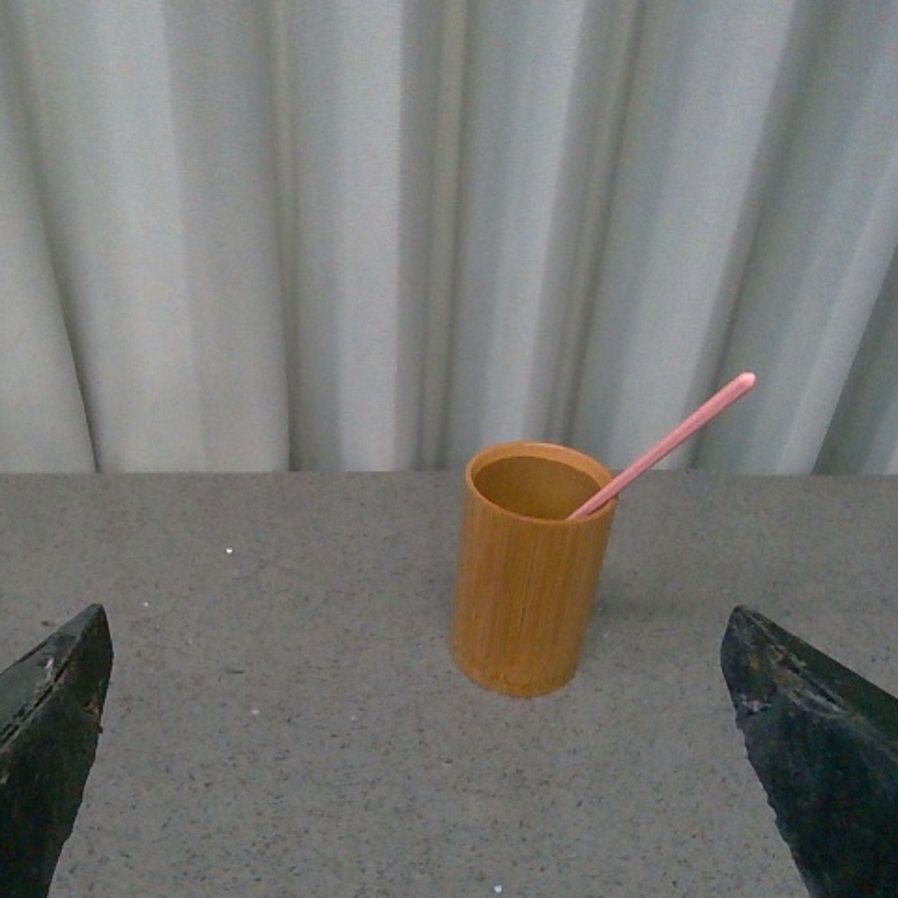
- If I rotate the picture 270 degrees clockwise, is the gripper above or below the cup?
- below
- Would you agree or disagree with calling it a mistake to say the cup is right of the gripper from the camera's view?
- disagree
